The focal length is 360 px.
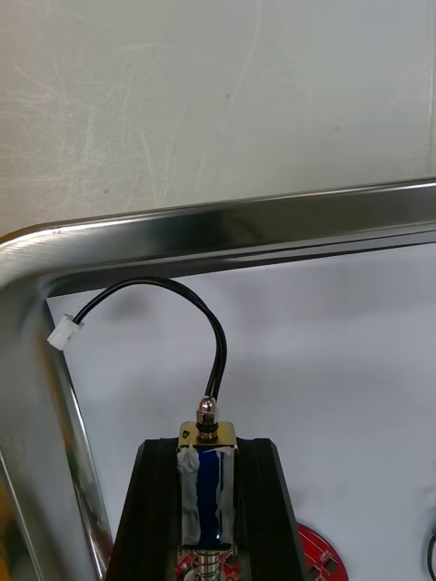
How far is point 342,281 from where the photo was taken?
0.128 metres

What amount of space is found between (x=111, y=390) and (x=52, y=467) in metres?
0.031

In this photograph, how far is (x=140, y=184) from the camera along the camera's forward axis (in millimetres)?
116

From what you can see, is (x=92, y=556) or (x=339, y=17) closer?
(x=339, y=17)

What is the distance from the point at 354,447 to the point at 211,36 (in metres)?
0.160

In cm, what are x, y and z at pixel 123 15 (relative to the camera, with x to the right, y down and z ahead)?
(-2.5, -7.9, 10.4)

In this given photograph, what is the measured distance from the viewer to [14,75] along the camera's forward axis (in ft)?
0.347

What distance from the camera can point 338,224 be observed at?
93 mm

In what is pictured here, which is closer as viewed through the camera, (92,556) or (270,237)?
(270,237)

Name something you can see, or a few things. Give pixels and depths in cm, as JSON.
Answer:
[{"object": "metal tray", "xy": [228, 228], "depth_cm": 9.1}]

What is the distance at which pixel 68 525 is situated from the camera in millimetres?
128

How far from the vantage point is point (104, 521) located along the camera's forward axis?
14.4 centimetres

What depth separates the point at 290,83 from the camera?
4.42 inches

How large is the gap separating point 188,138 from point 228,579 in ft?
0.574

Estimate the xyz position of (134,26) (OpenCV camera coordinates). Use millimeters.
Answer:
(-22, -76, 105)

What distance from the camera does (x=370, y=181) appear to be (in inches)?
4.80

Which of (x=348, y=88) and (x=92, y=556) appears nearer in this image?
(x=348, y=88)

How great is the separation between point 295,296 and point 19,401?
9.7cm
